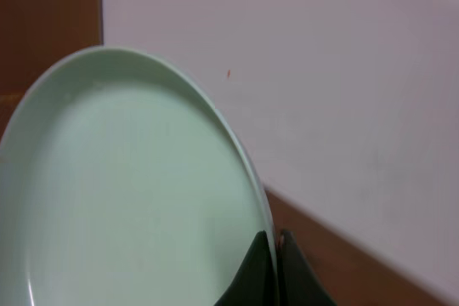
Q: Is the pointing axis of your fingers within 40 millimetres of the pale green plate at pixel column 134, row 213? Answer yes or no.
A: no
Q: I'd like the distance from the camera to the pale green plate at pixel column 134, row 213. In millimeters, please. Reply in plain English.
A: 151 millimetres.
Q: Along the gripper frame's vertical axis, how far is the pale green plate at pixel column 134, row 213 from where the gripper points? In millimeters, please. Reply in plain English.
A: Shift 22 millimetres down.
